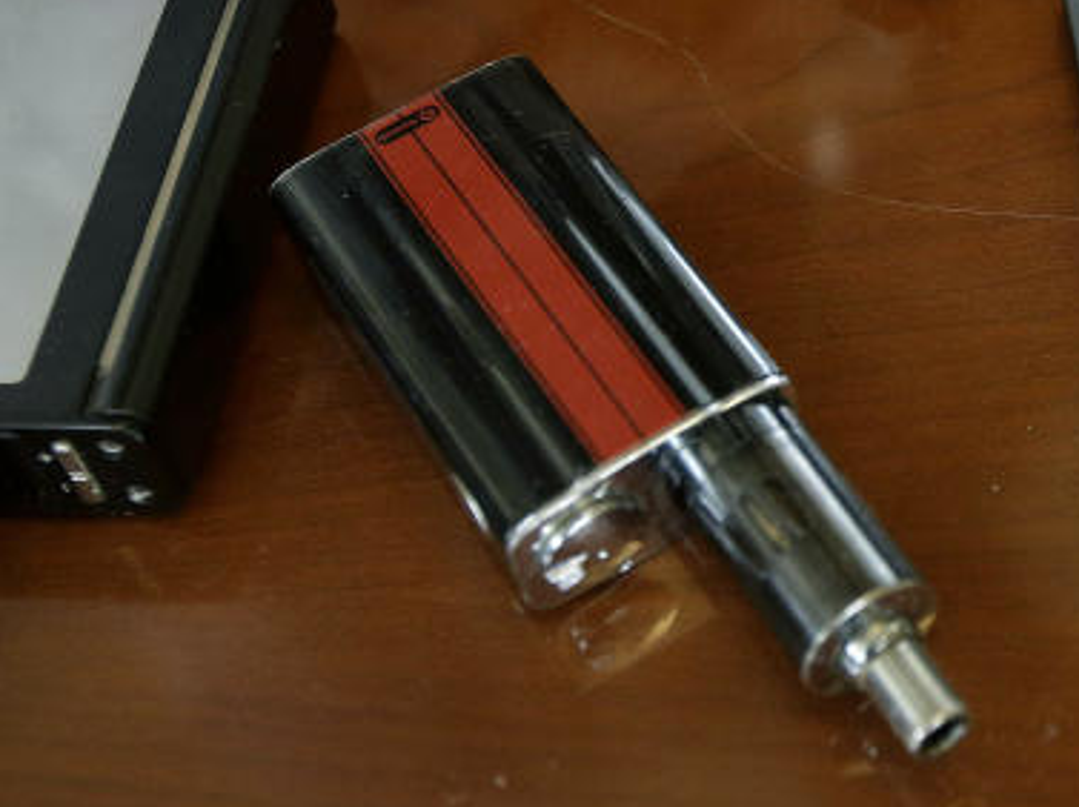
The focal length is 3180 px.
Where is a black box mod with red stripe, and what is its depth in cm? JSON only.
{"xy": [596, 379], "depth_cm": 43.9}
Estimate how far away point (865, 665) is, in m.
0.424
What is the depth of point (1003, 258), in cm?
47.7
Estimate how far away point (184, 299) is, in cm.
45.2
